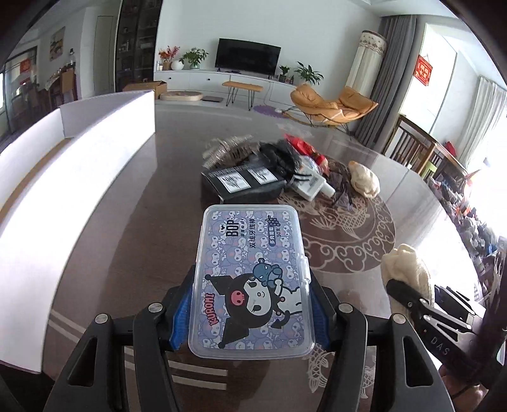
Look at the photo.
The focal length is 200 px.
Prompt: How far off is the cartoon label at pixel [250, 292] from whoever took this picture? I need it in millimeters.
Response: Around 93 mm.

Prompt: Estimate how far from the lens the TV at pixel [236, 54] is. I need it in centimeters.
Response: Roughly 205 cm.

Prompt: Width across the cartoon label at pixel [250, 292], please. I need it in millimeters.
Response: 51 mm, roughly.

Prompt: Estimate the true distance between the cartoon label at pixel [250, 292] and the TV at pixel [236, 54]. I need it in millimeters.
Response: approx 3091 mm

